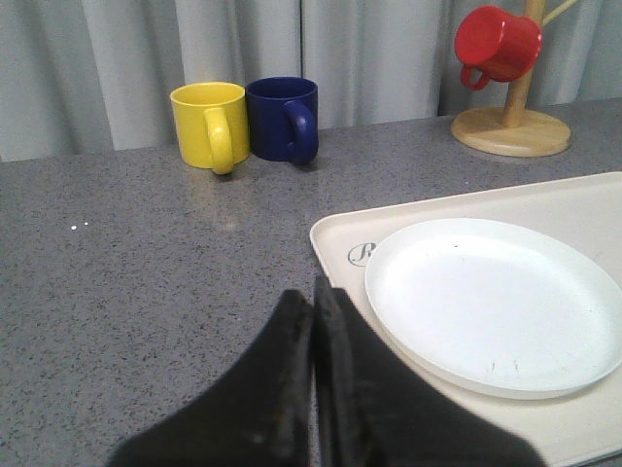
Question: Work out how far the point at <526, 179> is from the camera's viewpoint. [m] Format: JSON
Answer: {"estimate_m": 0.537}

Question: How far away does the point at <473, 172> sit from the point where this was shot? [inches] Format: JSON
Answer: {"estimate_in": 21.8}

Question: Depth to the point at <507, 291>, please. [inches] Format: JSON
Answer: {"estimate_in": 14.9}

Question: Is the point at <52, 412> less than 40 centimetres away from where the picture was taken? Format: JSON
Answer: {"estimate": true}

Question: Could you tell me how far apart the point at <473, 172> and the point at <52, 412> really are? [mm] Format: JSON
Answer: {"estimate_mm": 463}

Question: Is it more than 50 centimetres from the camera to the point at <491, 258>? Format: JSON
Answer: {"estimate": false}

